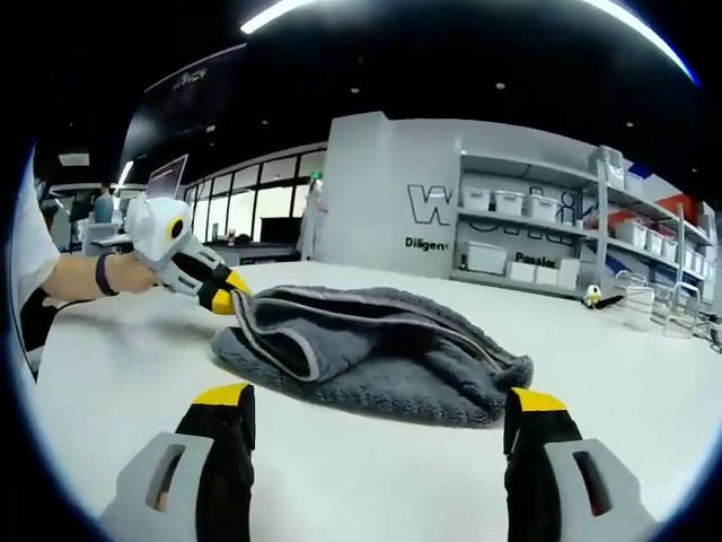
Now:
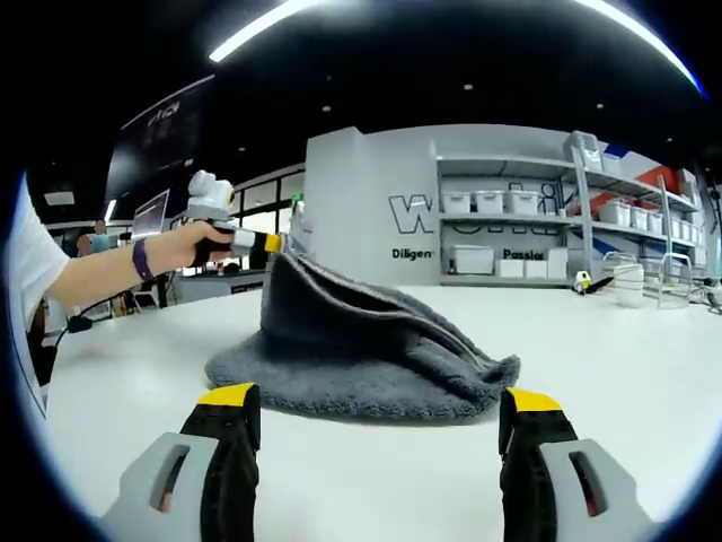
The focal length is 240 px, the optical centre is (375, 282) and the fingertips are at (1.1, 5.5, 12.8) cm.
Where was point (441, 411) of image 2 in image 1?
[455, 414]
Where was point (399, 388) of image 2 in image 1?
[414, 384]
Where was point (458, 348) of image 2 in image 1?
[473, 350]
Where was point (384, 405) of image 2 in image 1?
[397, 401]
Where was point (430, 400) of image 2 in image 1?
[444, 401]
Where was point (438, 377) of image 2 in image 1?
[452, 381]
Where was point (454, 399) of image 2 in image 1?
[467, 402]
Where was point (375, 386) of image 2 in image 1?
[388, 379]
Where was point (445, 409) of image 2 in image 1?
[459, 412]
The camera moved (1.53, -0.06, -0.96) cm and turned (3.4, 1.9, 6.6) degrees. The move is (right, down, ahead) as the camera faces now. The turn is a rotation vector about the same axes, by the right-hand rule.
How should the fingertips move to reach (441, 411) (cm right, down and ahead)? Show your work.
Match in image 1: (455, 414)
Lens distortion: too large to triangulate
Depth ≈ 16.6 cm
Right of the camera ≈ 5.3 cm
Down from the camera ≈ 10.3 cm
From the fingertips = (right, down, depth) - fingertips = (5.3, 10.3, 16.6) - (1.1, 5.5, 12.8) = (4.2, 4.8, 3.8) cm
Between the fingers? no
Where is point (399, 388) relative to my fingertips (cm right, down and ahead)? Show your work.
Match in image 1: (414, 384)
Lens distortion: small
Corrected for the turn = (414, 384) rotated by (-3.4, -1.9, -6.6) degrees = (419, 396)
Shift in x = 419 - 399 = 20 px
Pixels from centre = 419 - 375 = 44 px
Depth = (focal length * move right - pixels from centre * move ahead) / shift = (240 * 1.53 - 44 * (-0.96)) / 20 = (367.2 - (-42.24)) / 20 = 409.44 / 20 = 20.5 cm
Right of the camera ≈ 2.3 cm
Down from the camera ≈ 9.8 cm
From the fingertips = (right, down, depth) - fingertips = (2.3, 9.8, 20.5) - (1.1, 5.5, 12.8) = (1.2, 4.3, 7.7) cm
Between the fingers? no
